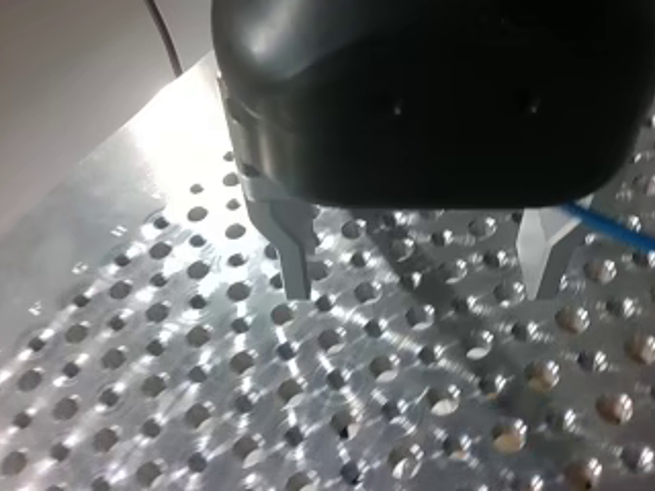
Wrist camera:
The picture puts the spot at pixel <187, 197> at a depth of 25.1 centimetres.
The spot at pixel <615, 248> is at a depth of 19.0 centimetres.
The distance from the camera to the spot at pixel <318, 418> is 17.8 centimetres.
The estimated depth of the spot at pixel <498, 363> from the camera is 17.6 centimetres.
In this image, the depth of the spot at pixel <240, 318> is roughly 20.7 centimetres.
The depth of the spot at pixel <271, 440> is 17.7 centimetres.
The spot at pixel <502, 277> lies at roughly 19.3 centimetres from the camera.
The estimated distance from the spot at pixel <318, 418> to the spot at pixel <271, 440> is 1.5 centimetres.
